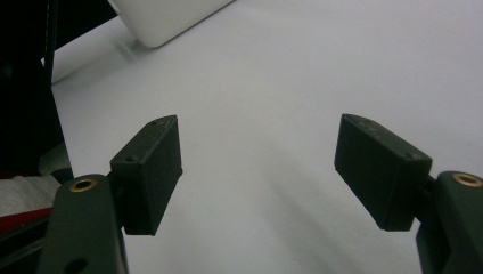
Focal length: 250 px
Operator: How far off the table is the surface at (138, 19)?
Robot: It's 1.9 in up.
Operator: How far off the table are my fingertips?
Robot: The drop is 2.4 in.
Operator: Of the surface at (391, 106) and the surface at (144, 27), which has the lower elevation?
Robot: It's the surface at (391, 106).
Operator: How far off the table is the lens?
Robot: It's 5.9 in up.
